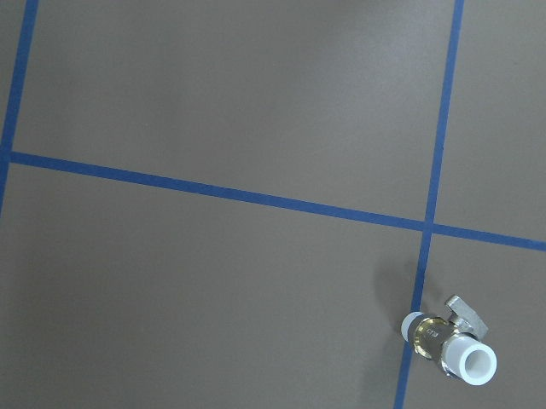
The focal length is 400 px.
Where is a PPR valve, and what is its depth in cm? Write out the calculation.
Pixel: (450, 342)
Opposite edges: (428, 314), (492, 378)
Apparent span = sqrt((492 - 428)**2 + (378 - 314)**2) = 91 px
Actual span ~ 7.4 cm
Distance = focal length * actual span / apparent span = 400 * 7.4 / 91 = 32.5 cm
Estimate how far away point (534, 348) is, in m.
0.424
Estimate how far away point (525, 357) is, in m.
0.423
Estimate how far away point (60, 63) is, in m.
0.350
